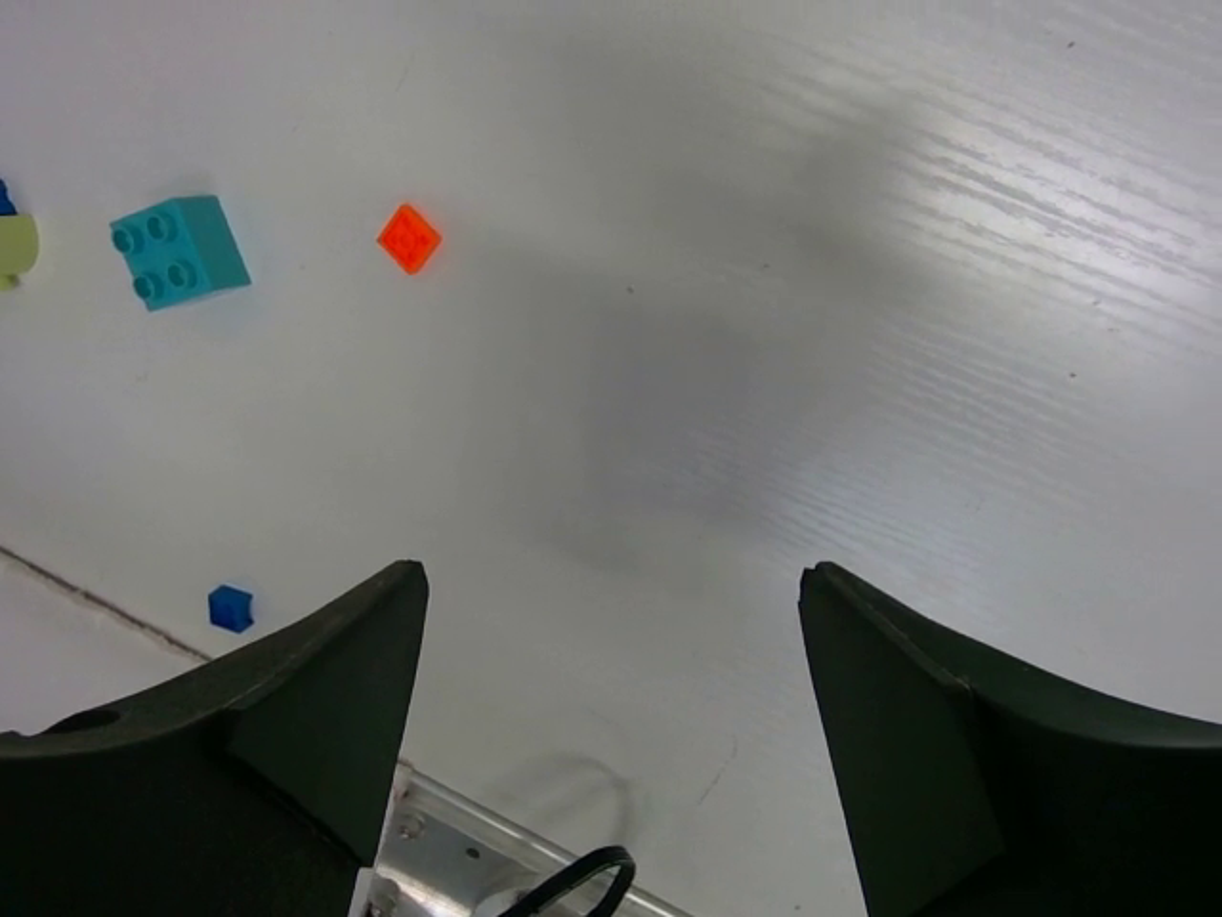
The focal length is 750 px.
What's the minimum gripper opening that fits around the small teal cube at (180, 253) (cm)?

3.6 centimeters

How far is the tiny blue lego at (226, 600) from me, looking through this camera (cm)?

31.8 centimeters

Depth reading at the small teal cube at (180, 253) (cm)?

24.9 centimeters

